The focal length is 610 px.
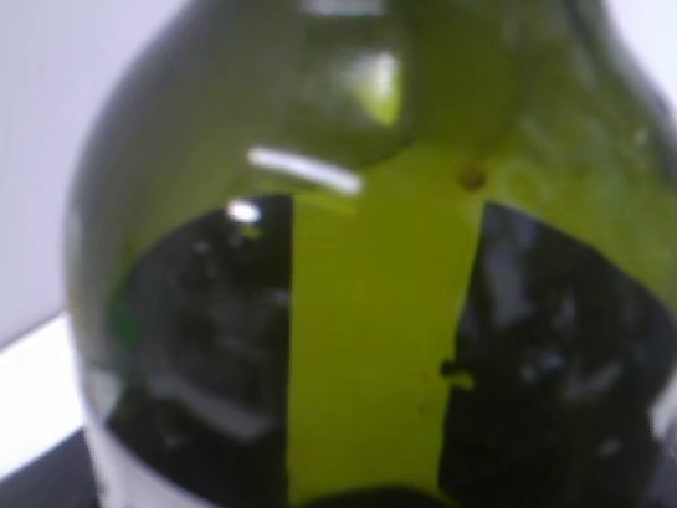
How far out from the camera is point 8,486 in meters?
0.074

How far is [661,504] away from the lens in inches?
2.83

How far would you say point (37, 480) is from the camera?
0.077 m

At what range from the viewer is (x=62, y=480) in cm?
7.6

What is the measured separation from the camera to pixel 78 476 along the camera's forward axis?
0.252 feet

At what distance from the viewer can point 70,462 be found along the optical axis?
8.1 centimetres

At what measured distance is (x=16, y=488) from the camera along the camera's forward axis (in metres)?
0.075
